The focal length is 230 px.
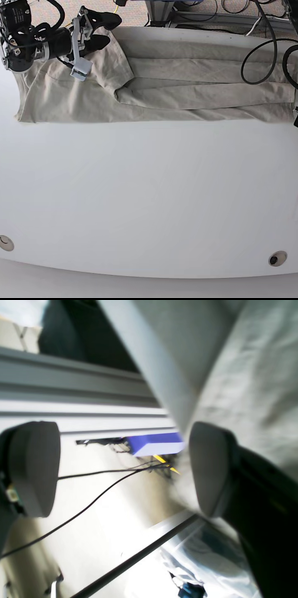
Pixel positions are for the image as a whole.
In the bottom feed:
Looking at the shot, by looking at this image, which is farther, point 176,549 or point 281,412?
point 176,549

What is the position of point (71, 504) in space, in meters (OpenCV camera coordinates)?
(-0.590, 0.418, 1.658)

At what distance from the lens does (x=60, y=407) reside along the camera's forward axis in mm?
183

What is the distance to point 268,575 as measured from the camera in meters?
0.070

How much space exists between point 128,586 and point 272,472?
1.198 m

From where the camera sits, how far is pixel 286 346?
0.109 metres

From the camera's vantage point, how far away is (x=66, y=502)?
1.693 metres

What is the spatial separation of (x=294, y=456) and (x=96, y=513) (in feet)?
4.777

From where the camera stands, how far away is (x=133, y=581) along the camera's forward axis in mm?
1047

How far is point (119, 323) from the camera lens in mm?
194

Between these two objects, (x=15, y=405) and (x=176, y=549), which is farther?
(x=176, y=549)

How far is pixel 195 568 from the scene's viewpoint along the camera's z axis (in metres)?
0.765

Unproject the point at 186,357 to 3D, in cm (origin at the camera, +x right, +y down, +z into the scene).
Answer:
(2.4, -6.1, 15.5)

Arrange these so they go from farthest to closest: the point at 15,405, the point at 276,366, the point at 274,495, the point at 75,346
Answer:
the point at 75,346, the point at 15,405, the point at 276,366, the point at 274,495

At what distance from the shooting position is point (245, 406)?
13.3cm

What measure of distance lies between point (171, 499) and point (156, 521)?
0.516ft

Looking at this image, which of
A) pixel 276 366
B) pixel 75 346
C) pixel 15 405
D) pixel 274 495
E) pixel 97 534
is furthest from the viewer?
pixel 97 534

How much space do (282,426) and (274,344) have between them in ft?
0.131

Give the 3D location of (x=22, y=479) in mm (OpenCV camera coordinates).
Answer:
(-44, 10, 73)

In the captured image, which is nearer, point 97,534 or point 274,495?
point 274,495

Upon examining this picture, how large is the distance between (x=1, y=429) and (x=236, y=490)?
170 mm

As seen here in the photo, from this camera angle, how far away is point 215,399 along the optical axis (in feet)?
0.474

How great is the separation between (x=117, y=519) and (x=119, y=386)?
1.198 m
